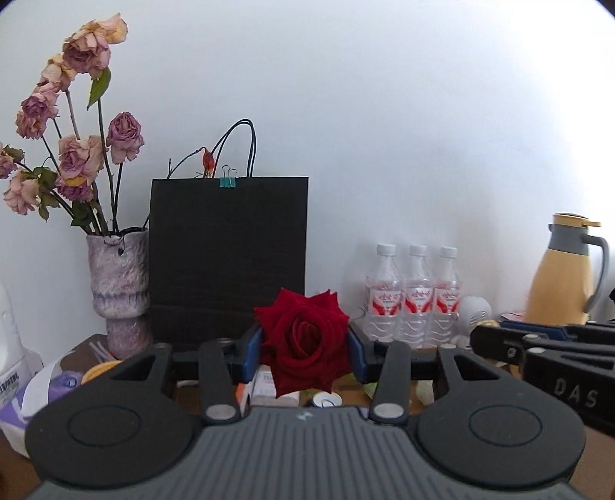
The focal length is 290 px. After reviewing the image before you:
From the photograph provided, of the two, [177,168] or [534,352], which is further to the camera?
[177,168]

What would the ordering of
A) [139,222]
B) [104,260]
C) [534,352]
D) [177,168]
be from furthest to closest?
[139,222], [177,168], [104,260], [534,352]

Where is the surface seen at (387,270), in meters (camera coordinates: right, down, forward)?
(0.142, 0.023, 0.487)

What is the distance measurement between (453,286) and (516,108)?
1.526 ft

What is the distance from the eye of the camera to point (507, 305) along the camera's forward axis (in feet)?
1.805

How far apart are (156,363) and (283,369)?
6.8 cm

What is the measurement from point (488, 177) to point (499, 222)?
0.332ft

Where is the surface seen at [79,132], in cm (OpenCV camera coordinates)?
(-53.0, -29.3, 46.7)

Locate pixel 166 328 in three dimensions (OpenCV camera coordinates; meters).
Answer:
(-0.232, 0.117, 0.426)

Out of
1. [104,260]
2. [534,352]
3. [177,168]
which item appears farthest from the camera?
[177,168]

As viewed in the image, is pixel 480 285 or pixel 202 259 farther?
pixel 480 285

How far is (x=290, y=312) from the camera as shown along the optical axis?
0.142 meters

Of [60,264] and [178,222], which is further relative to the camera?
[60,264]

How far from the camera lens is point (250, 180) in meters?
0.402

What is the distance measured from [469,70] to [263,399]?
0.745 metres

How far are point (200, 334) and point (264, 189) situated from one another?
25.0 cm

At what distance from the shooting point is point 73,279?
52.4 centimetres

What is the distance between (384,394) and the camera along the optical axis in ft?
0.217

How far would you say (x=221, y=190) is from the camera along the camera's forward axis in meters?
0.405

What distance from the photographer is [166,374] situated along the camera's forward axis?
0.076 meters

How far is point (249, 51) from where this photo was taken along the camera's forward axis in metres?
0.457

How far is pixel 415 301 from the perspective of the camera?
0.483 m

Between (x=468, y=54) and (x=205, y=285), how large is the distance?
2.392 ft
